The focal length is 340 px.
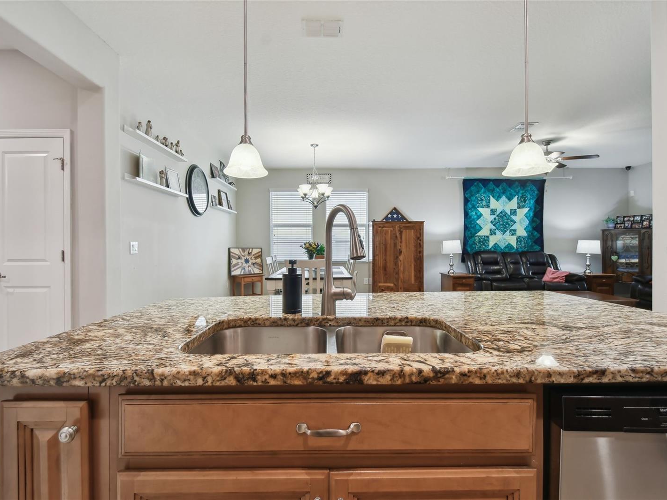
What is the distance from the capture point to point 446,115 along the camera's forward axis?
152 inches

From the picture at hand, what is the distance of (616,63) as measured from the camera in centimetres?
277

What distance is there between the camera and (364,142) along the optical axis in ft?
15.9

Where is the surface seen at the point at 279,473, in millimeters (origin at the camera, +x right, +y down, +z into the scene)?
(-111, 465, 699)

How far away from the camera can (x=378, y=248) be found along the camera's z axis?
5938 mm

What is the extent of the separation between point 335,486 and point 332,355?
0.26 metres

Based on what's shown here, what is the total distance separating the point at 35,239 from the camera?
2671 mm

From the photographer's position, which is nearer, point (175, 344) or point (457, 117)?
point (175, 344)

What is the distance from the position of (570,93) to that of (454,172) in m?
3.27

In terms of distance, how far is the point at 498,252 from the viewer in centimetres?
629

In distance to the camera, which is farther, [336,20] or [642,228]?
[642,228]

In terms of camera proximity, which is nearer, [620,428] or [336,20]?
[620,428]

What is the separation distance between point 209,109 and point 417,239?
12.7 ft

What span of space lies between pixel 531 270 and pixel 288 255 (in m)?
4.51

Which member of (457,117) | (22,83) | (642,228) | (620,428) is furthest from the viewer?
(642,228)

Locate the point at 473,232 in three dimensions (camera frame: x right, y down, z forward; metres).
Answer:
(2.69, -0.33, 6.49)

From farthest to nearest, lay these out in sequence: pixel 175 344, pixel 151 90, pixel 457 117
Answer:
pixel 457 117
pixel 151 90
pixel 175 344

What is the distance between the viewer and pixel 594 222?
658 centimetres

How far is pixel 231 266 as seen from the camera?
594cm

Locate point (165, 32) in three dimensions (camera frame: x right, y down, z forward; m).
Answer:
(-1.16, -1.51, 2.33)

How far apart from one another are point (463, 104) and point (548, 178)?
4.01m

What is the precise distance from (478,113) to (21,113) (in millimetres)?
4302

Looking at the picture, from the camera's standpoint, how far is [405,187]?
21.6ft
